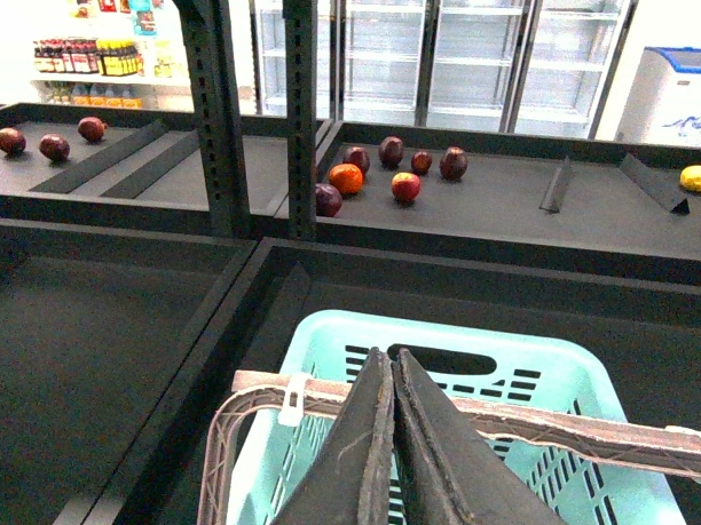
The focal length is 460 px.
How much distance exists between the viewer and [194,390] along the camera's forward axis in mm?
556

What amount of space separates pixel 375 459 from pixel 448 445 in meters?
0.012

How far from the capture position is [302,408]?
0.231 meters

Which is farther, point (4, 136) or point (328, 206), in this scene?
point (4, 136)

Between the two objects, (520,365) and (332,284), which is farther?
(332,284)

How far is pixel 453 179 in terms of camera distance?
1.428 m

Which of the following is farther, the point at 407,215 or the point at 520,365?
the point at 407,215

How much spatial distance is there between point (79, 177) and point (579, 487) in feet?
4.635

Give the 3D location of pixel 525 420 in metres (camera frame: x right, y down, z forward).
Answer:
(0.084, 0.076, 0.219)

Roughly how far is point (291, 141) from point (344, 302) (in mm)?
297

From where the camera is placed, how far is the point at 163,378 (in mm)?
559

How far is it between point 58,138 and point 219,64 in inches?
37.82

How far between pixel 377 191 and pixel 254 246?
0.575 m

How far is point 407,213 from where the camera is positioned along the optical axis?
1199 millimetres

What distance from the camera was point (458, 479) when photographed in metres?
0.062

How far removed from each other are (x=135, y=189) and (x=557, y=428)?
4.247 ft

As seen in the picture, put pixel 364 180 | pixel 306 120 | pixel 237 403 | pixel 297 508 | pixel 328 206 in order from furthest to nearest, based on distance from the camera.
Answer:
1. pixel 364 180
2. pixel 328 206
3. pixel 306 120
4. pixel 237 403
5. pixel 297 508

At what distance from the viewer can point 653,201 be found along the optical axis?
51.07 inches

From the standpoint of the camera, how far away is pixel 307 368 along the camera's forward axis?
44.0 centimetres

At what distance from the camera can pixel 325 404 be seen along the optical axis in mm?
234

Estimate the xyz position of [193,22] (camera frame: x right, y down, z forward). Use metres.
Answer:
(-0.236, -0.360, 0.679)

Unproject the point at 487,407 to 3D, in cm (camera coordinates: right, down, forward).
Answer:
(6.8, 7.2, 22.5)

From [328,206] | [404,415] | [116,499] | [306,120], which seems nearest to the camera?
[404,415]
